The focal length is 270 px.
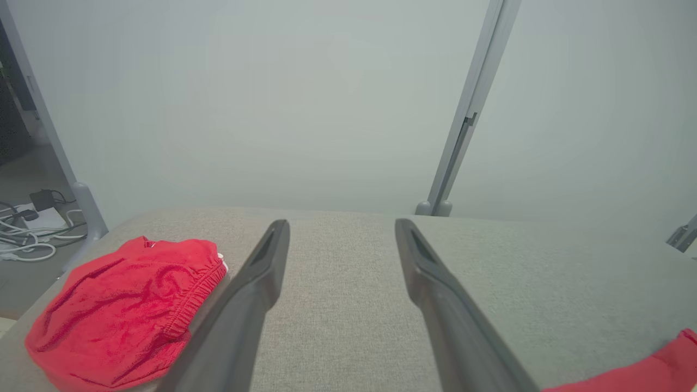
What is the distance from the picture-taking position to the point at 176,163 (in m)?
0.687

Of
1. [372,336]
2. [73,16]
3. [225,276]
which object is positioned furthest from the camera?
[73,16]

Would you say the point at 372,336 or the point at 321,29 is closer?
the point at 372,336

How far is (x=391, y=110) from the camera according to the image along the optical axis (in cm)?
66.4

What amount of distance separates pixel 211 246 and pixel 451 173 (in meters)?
0.667

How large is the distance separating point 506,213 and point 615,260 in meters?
0.444

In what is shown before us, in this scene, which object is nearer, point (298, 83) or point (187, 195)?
point (298, 83)

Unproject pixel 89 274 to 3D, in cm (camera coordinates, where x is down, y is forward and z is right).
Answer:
(7.6, 23.7, -23.7)

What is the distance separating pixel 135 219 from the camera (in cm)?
43.8

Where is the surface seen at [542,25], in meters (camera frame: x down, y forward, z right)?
(-0.375, 0.591, 0.437)

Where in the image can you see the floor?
[22,277]

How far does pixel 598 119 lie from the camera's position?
71.9 centimetres

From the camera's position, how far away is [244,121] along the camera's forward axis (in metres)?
0.648

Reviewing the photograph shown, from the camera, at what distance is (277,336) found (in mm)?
262

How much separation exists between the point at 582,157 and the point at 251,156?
94.3 cm

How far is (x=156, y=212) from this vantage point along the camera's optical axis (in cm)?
45.6

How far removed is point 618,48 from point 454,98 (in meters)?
0.419

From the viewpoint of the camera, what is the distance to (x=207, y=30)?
1.785 ft
